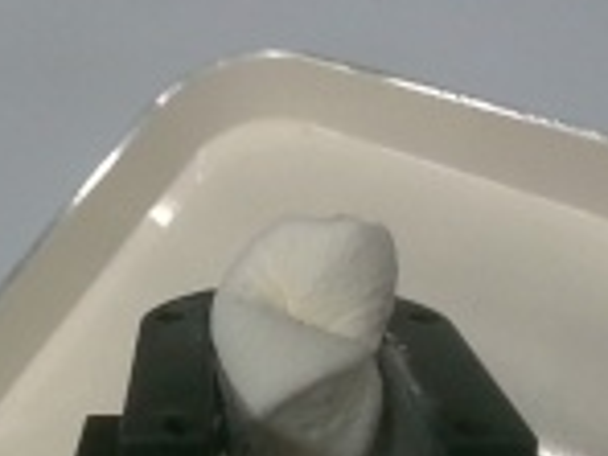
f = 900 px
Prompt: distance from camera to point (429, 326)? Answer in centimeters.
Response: Around 10.0 centimeters.

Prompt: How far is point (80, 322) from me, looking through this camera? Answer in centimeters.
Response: 21.9 centimeters from the camera.

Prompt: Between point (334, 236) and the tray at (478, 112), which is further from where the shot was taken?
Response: The tray at (478, 112) is further.

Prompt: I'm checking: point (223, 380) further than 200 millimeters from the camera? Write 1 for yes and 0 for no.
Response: 0

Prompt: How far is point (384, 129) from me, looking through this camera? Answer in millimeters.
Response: Looks like 228 millimeters.

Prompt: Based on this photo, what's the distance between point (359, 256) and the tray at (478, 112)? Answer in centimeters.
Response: Roughly 12.1 centimeters.

